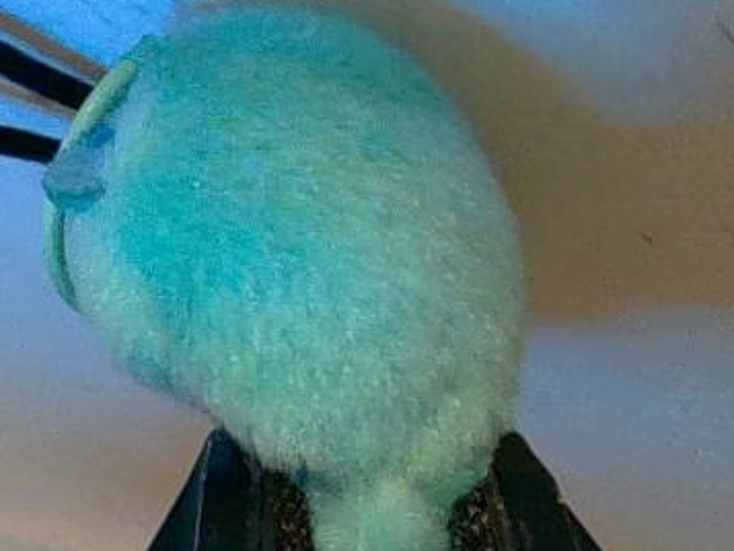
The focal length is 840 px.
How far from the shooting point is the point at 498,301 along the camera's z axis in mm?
77

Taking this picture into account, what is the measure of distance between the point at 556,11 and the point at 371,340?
0.05 meters

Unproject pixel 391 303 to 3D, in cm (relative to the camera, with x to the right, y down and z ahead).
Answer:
(0.2, 0.2, 7.1)

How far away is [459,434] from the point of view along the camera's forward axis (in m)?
0.07

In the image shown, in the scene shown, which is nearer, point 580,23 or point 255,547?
point 255,547

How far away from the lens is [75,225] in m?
0.08

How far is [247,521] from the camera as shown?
0.227 ft

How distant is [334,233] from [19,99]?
5.8 cm

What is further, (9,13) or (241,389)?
(9,13)

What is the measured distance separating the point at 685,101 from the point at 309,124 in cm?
4.8

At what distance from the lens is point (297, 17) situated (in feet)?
0.29

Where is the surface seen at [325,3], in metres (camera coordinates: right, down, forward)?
(-0.005, -0.031, 0.097)

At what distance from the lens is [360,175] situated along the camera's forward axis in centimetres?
7.4

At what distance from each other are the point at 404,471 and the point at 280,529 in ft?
0.04

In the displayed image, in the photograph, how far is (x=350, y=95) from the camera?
78mm

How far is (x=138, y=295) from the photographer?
7.5cm

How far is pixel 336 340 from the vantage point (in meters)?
0.07

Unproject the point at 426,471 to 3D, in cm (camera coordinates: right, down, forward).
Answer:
(0.5, 1.7, 7.3)

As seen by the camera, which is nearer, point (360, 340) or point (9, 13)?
point (360, 340)
